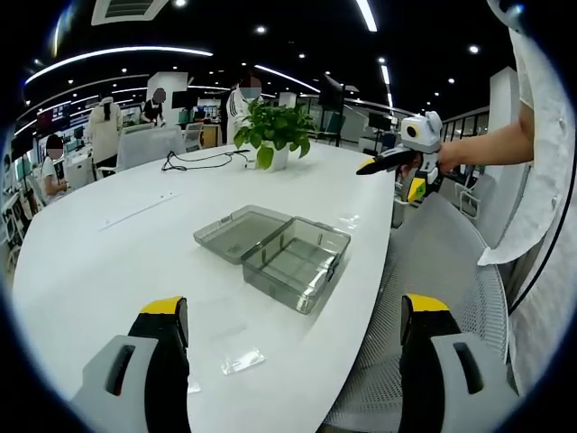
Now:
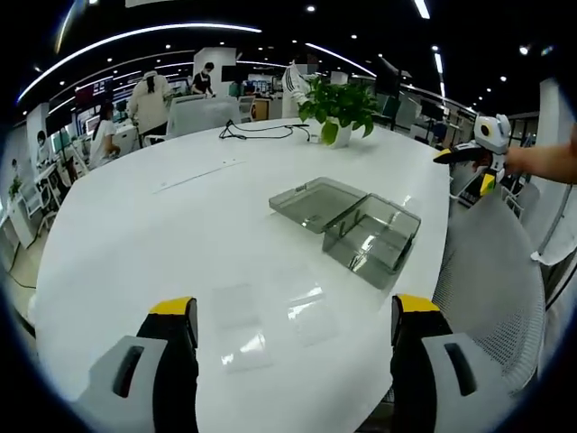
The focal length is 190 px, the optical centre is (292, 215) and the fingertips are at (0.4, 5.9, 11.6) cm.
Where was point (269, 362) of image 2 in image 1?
[200, 390]
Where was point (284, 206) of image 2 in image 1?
[209, 239]
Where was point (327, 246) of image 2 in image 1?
[248, 276]
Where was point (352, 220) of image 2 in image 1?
[276, 246]
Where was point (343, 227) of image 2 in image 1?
[265, 255]
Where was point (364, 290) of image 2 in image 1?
[288, 316]
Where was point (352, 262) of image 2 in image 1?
[275, 289]
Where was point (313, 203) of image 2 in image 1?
[240, 232]
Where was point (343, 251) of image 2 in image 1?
[265, 279]
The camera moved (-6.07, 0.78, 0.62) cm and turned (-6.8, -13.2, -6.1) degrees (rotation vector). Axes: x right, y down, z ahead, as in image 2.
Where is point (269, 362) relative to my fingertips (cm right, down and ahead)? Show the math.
Match in image 1: (200, 390)
Lens distortion: too large to triangulate
Estimated depth ~ 14.8 cm
Right of the camera ~ -2.4 cm
Down from the camera ~ 14.7 cm
Offset = (right, down, depth) - fingertips = (-2.4, 14.7, 14.8) - (0.4, 5.9, 11.6) = (-2.8, 8.8, 3.2) cm
Between the fingers? no
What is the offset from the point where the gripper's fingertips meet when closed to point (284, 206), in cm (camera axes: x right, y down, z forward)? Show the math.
Match in image 1: (209, 239)
Lens distortion: too large to triangulate
Estimated depth ~ 32.3 cm
Right of the camera ~ -1.5 cm
Down from the camera ~ -1.6 cm
Offset = (right, down, depth) - fingertips = (-1.5, -1.6, 32.3) - (0.4, 5.9, 11.6) = (-1.9, -7.5, 20.7) cm
Between the fingers? no
